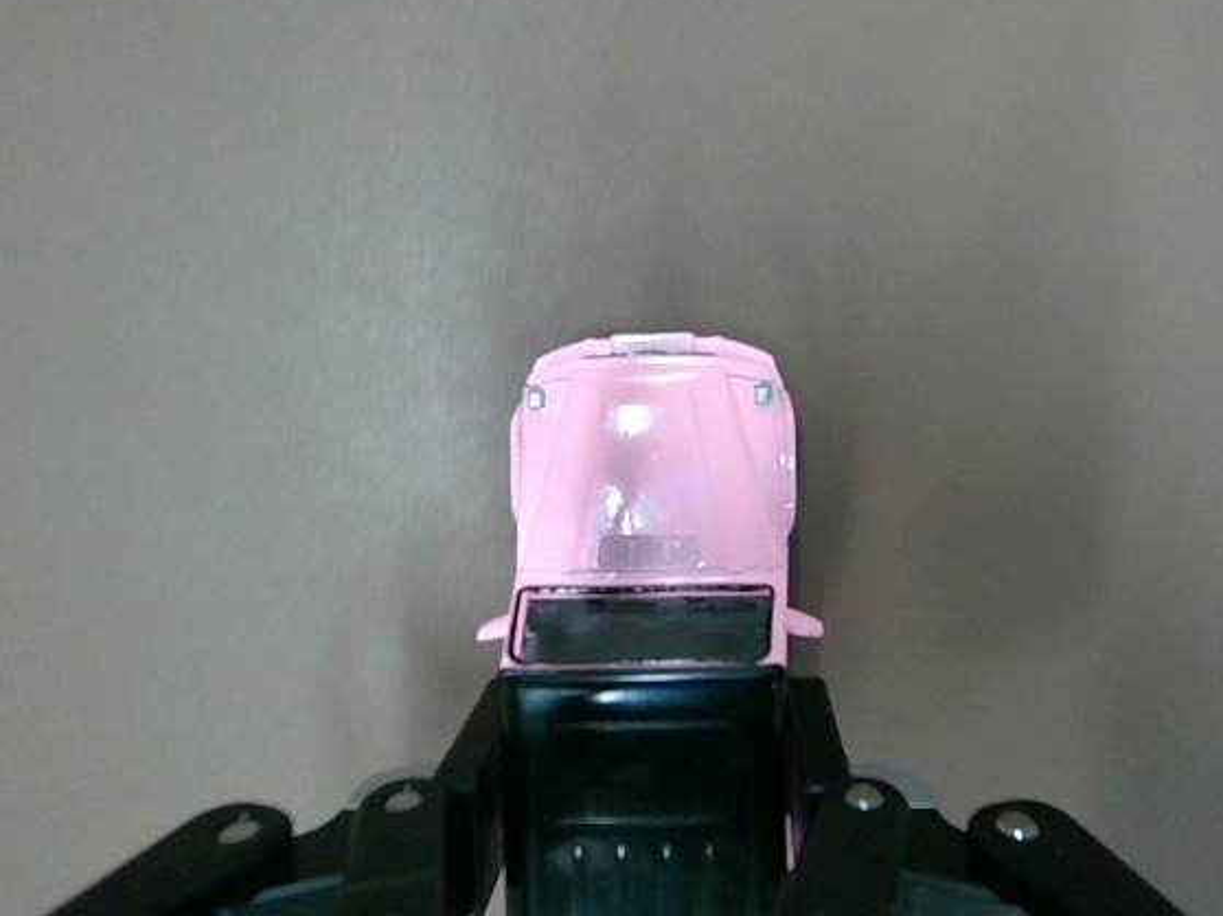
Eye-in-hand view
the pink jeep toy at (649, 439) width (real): 0.05 metres
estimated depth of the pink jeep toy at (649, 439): 0.14 metres
